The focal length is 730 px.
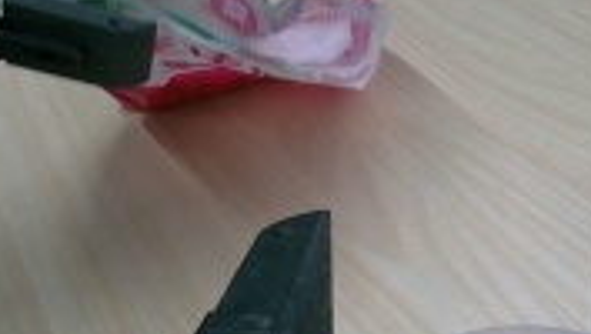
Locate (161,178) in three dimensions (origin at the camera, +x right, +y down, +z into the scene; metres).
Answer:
(-0.062, 0.006, 0.364)

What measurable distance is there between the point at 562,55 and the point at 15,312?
290mm

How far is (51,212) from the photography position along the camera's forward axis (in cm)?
36.2

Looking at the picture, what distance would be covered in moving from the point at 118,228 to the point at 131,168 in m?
0.042

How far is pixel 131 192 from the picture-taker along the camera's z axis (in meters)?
0.361

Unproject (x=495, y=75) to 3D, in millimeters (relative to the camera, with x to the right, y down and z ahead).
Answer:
(106, -48, 375)

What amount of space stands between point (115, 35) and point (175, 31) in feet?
0.112

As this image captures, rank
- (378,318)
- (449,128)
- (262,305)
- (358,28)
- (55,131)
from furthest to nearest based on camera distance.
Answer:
(55,131) → (358,28) → (449,128) → (378,318) → (262,305)

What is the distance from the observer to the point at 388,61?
0.403 meters

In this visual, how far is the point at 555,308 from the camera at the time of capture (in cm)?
25.7

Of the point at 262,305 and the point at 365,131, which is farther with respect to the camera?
the point at 365,131

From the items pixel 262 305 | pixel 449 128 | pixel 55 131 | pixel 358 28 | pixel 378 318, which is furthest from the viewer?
pixel 55 131

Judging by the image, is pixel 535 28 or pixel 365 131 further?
pixel 535 28

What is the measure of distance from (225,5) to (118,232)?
129mm

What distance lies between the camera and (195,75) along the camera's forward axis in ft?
1.264

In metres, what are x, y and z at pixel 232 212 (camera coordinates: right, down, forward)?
(-0.027, 0.021, 0.336)

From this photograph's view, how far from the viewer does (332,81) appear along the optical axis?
35.2 cm

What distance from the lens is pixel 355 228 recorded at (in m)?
0.311

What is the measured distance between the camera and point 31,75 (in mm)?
464

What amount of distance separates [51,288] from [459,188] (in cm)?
17.9

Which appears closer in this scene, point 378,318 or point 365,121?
point 378,318

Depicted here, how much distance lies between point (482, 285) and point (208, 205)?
13.3 centimetres

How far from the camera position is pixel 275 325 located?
0.234 feet
